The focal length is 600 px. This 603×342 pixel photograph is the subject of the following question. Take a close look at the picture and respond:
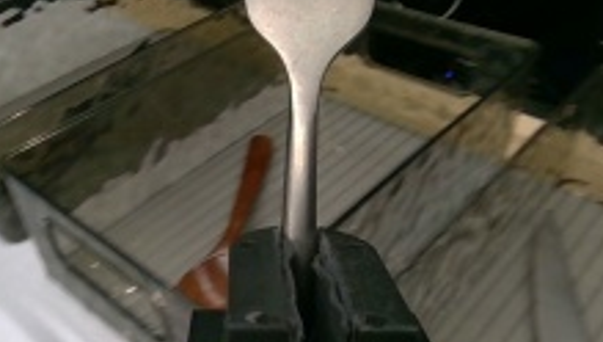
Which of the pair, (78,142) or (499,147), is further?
(499,147)

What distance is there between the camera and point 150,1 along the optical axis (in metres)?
0.536

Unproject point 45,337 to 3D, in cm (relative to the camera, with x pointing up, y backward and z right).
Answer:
(-8.3, -28.2, -12.8)

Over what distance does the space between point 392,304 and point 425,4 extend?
68.67 inches

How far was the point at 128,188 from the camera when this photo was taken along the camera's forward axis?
1.142 feet

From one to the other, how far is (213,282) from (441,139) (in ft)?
0.416

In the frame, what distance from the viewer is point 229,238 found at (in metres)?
0.319

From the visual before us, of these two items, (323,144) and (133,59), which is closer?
(133,59)

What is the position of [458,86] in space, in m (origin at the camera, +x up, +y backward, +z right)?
(0.052, -0.399, 0.098)

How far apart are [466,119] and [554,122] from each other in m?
0.040

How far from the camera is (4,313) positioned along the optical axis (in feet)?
0.965

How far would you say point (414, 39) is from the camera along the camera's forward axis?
405mm

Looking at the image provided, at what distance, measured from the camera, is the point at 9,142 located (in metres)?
0.302

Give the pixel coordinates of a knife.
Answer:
(565,302)

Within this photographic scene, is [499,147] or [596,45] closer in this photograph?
[499,147]

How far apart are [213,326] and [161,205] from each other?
0.285 meters

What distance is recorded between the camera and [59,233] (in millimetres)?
266

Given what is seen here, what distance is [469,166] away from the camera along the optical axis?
343 mm
